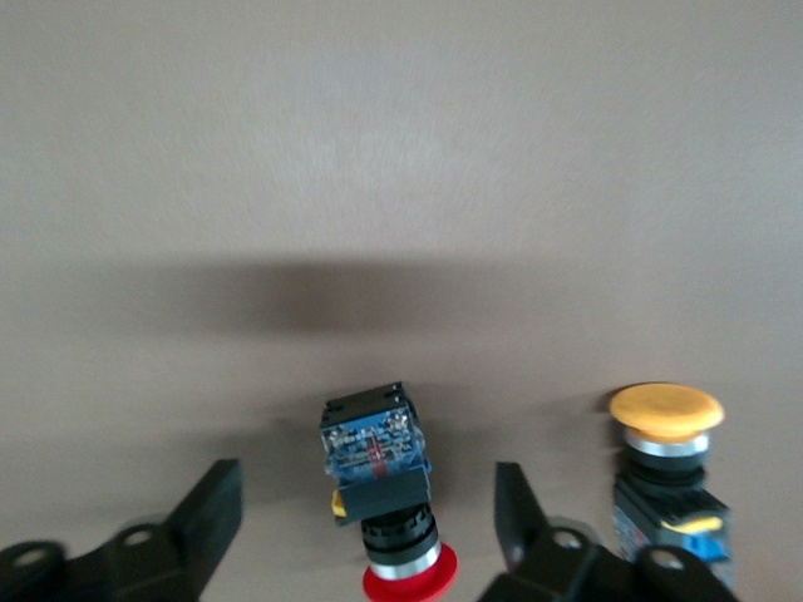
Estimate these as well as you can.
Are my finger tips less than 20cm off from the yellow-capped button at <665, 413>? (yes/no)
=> yes
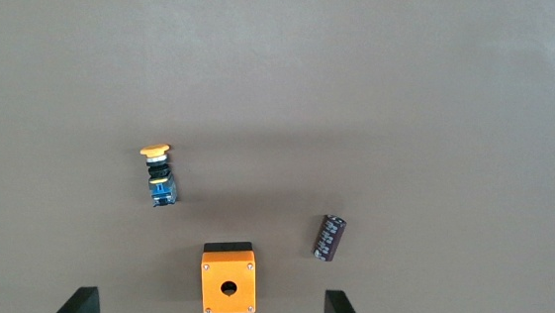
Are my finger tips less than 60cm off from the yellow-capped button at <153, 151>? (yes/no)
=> yes
